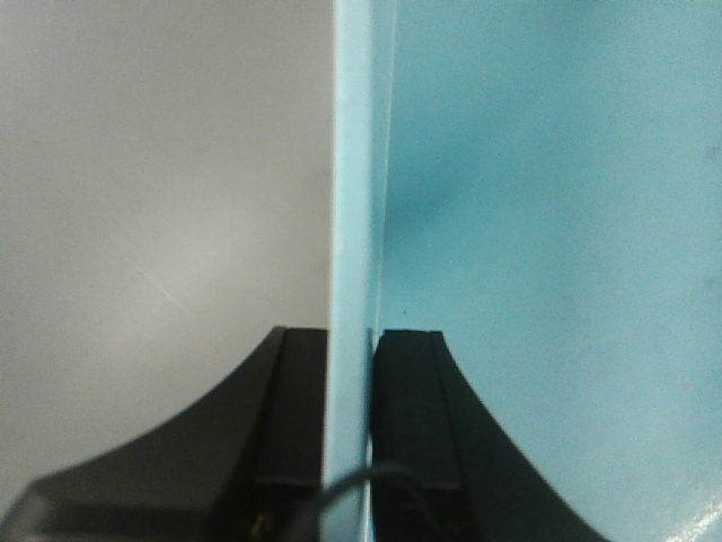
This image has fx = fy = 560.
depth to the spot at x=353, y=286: 0.21 metres
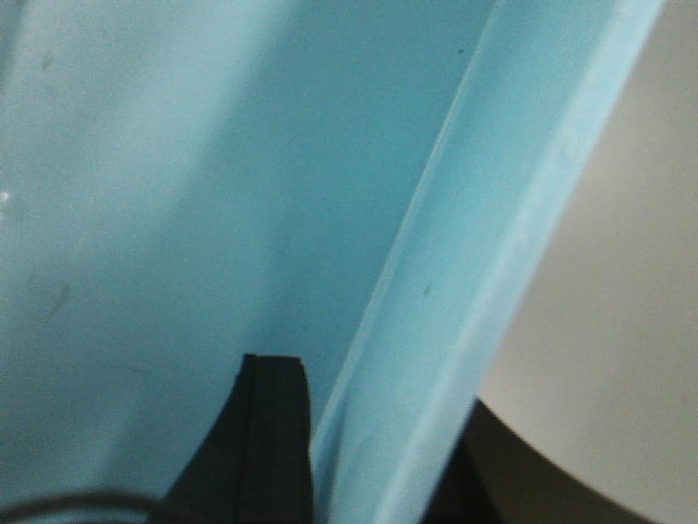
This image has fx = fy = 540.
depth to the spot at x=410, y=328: 0.11 metres
